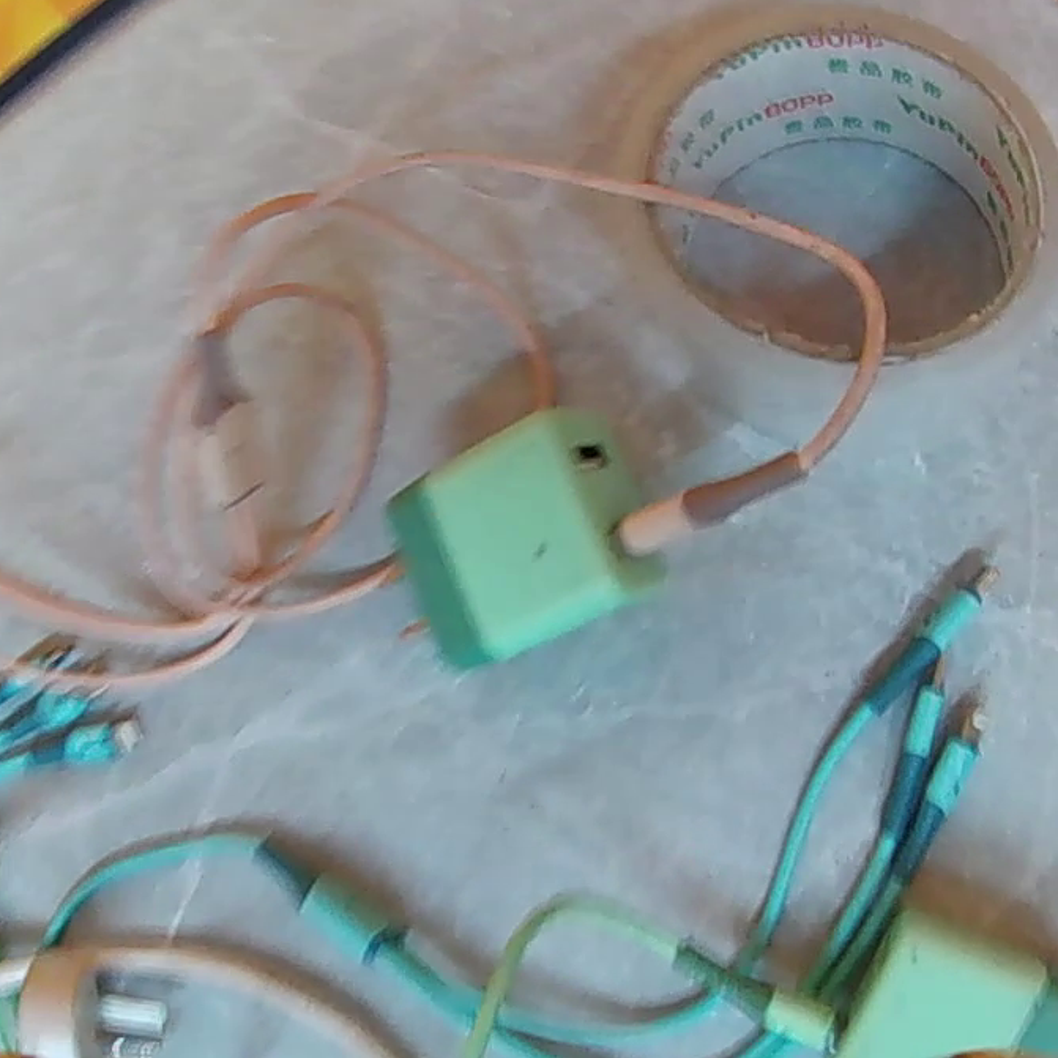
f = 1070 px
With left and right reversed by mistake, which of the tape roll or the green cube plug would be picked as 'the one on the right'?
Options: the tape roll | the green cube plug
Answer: the green cube plug
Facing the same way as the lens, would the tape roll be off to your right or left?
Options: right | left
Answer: right
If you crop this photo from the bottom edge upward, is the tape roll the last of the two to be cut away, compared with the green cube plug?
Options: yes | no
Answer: yes
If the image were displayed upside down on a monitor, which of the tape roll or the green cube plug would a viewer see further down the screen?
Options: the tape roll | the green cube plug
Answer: the tape roll
